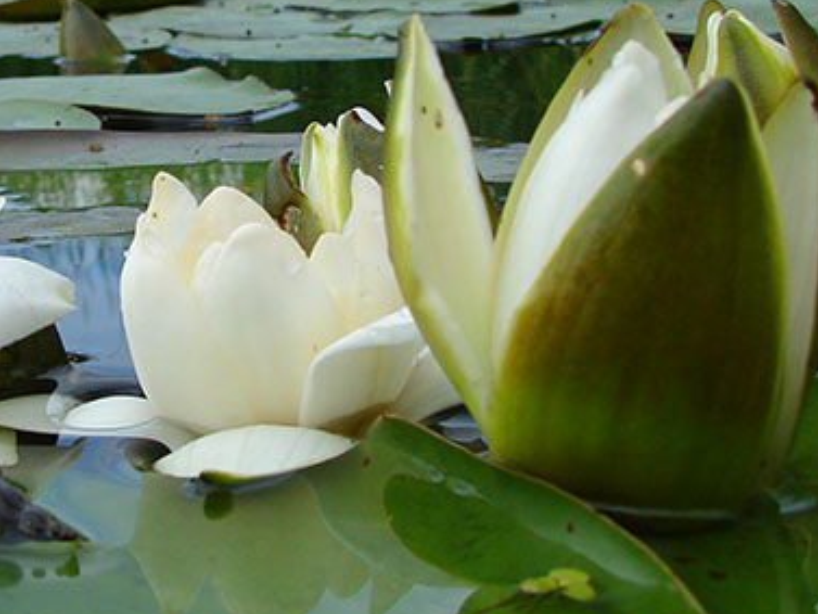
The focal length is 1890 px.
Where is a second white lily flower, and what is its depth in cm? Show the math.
Position in the image: (261, 335)
Edges: (126, 326), (430, 352)
Apparent size = √((430 - 126)² + (352 - 326)²) = 305 px
True size ≈ 4.9 cm
Distance = focal length · true size / apparent size = 1890 · 4.9 / 305 = 30.4 cm
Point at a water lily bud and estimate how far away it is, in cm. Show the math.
Position in the image: (623, 272)
Edges: (415, 20), (767, 480)
Apparent size = √((767 - 415)² + (480 - 20)²) = 579 px
True size ≈ 8.2 cm
Distance = focal length · true size / apparent size = 1890 · 8.2 / 579 = 26.8 cm
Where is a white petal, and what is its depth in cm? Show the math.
Position in the image: (576, 172)
Edges: (493, 356), (649, 50)
Apparent size = √((649 - 493)² + (356 - 50)²) = 343 px
True size ≈ 4.9 cm
Distance = focal length · true size / apparent size = 1890 · 4.9 / 343 = 27.0 cm
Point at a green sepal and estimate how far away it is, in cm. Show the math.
Position in the image: (656, 326)
Edges: (599, 500), (730, 83)
Apparent size = √((730 - 599)² + (500 - 83)²) = 437 px
True size ≈ 6.1 cm
Distance = focal length · true size / apparent size = 1890 · 6.1 / 437 = 26.4 cm
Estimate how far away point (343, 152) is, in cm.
33.7
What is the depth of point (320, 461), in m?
0.296
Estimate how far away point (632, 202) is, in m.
0.257
